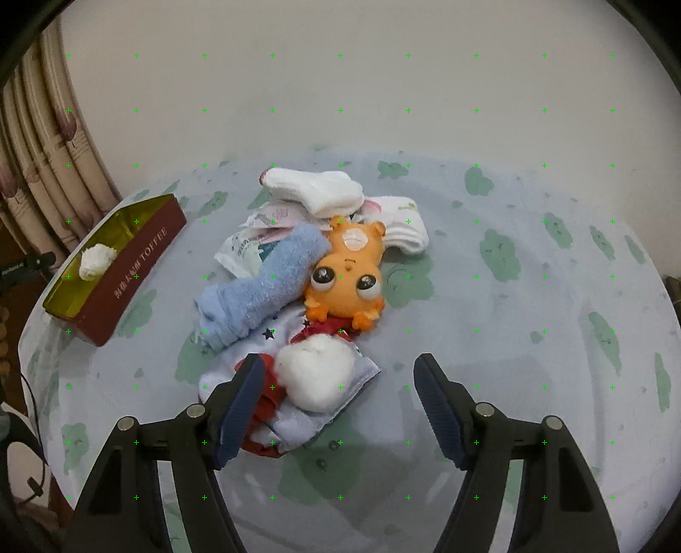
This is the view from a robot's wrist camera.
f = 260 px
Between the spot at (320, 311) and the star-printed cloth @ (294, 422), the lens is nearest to the star-printed cloth @ (294, 422).
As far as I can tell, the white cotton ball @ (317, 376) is 4.9in from the camera.
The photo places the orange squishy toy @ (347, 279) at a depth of 6.6in.
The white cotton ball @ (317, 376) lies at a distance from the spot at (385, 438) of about 2.3in.
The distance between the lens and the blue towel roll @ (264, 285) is 6.3in.
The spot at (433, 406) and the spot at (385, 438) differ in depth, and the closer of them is the spot at (433, 406).
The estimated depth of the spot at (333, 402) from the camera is 4.9in.
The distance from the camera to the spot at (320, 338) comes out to 5.4in.
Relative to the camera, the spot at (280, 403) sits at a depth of 4.9in.
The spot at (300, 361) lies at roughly 5.0in from the camera.
